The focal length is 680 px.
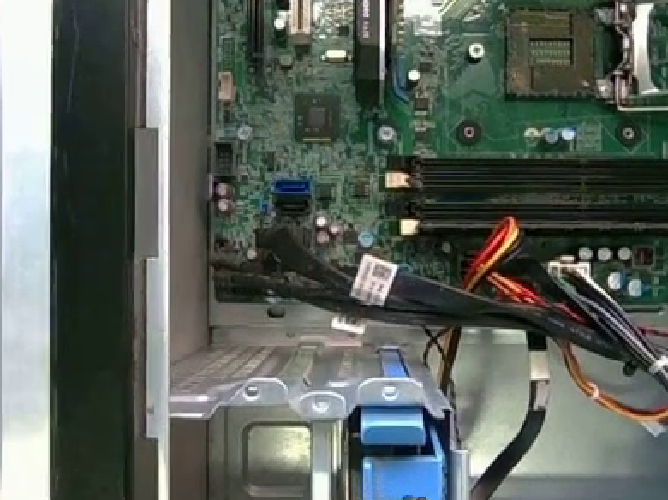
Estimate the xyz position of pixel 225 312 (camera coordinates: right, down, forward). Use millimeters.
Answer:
(-52, 30, 328)

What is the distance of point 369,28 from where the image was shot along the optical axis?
0.250 meters

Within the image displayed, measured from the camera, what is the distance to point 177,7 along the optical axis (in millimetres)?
271

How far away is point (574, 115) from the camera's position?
316mm

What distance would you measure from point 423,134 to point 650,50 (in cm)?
11.4

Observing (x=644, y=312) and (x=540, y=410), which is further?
(x=644, y=312)

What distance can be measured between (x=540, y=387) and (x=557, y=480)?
0.292ft

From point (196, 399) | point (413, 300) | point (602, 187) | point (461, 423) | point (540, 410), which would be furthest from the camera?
point (461, 423)

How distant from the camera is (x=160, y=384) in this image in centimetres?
16.9

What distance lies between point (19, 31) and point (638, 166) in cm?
30.6

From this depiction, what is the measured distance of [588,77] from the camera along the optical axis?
314mm

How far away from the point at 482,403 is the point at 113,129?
23.4 cm

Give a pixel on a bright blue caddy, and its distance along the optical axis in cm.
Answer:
(393, 430), 17.3 cm

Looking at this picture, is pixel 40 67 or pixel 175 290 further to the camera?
pixel 40 67

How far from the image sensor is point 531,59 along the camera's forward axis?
316mm

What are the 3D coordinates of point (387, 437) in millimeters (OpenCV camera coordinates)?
(14, 48, 173)

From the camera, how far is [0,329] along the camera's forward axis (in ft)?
1.115

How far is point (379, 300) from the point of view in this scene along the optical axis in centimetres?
24.8
